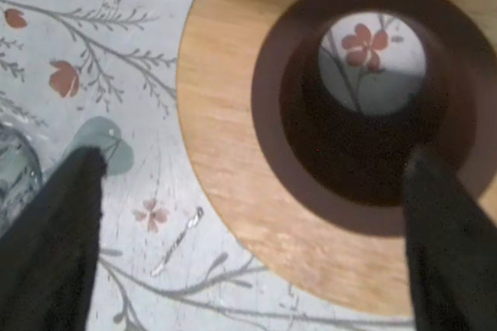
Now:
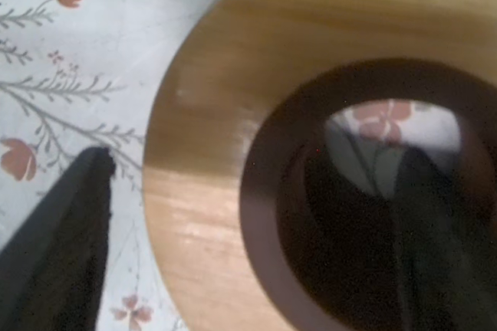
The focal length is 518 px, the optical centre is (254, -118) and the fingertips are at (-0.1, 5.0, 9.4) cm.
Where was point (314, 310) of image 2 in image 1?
[307, 180]
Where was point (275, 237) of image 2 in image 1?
[279, 121]
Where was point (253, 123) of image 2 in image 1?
[264, 25]
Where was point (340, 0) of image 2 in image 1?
out of view
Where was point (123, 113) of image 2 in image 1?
[154, 40]
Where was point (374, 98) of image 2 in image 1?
[358, 9]
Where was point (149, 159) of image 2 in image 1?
[182, 56]
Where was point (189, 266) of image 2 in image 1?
[209, 143]
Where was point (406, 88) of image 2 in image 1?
[382, 0]
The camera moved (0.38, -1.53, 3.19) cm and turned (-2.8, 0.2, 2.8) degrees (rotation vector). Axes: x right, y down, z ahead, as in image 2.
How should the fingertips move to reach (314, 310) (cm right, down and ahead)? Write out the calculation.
Match in image 1: (307, 180)
Lens distortion: small
Corrected for the turn = (307, 180) rotated by (2.8, -0.2, -2.8) degrees = (317, 144)
Shift in y = 144 − 310 = -166 px
Pixels from centre = 144 − (-118) = 262 px
Depth = (focal length × move down − pixels from centre × move ahead) / shift = (518 × (-1.53) − 262 × 3.19) / (-166) = (-792.54 − 835.78) / (-166) = -1628.32 / (-166) = 9.8 cm
Right of the camera ≈ 1.2 cm
Down from the camera ≈ 7.6 cm
From the fingertips = (right, down, depth) − fingertips = (1.2, 7.6, 9.8) − (-0.1, 5.0, 9.4) = (1.3, 2.6, 0.4) cm
Would the fingertips close on that exact spot? no
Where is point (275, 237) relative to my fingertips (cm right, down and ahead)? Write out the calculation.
Match in image 1: (279, 121)
Lens distortion: small
Corrected for the turn = (279, 121) rotated by (2.8, -0.2, -2.8) degrees = (287, 89)
Shift in y = 89 − 237 = -148 px
Pixels from centre = 89 − (-118) = 207 px
Depth = (focal length × move down − pixels from centre × move ahead) / shift = (518 × (-1.53) − 207 × 3.19) / (-148) = (-792.54 − 660.33) / (-148) = -1452.87 / (-148) = 9.8 cm
Right of the camera ≈ 0.4 cm
Down from the camera ≈ 6.3 cm
From the fingertips = (right, down, depth) − fingertips = (0.4, 6.3, 9.8) − (-0.1, 5.0, 9.4) = (0.5, 1.3, 0.4) cm
Would the fingertips close on that exact spot? maybe
